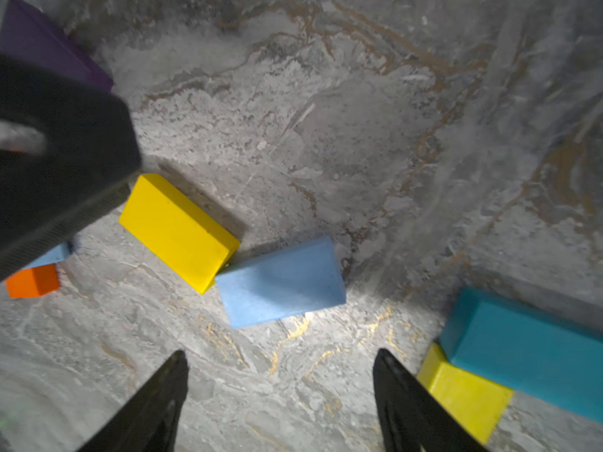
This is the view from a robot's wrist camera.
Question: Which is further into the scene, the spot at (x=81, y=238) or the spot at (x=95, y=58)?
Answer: The spot at (x=81, y=238).

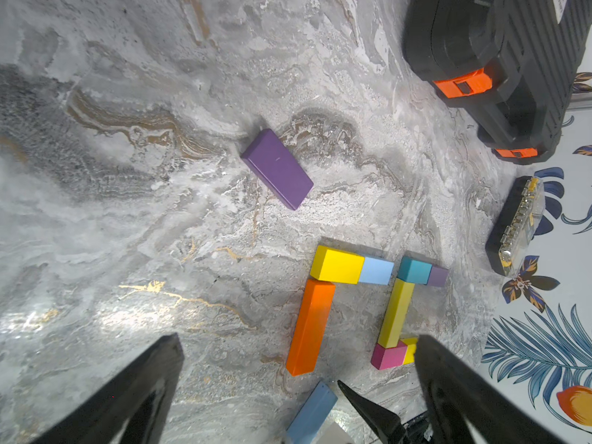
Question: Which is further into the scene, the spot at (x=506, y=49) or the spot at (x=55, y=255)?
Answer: The spot at (x=506, y=49).

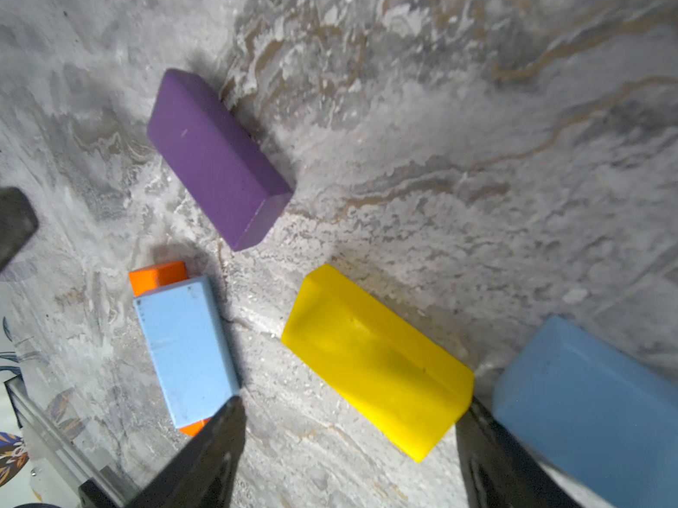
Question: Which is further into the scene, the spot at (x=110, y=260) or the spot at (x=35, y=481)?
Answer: The spot at (x=35, y=481).

